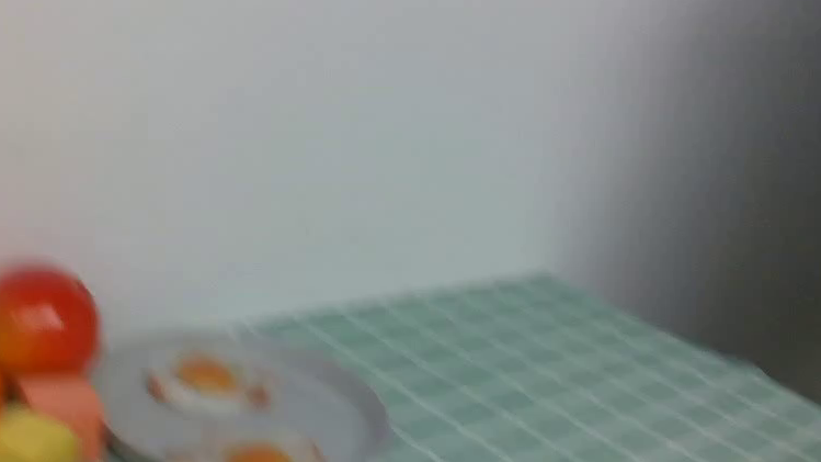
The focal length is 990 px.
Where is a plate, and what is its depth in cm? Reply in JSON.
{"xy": [297, 407], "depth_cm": 63.3}
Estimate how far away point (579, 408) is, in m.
0.737
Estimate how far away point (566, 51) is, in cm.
91.0
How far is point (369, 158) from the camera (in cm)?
79.1
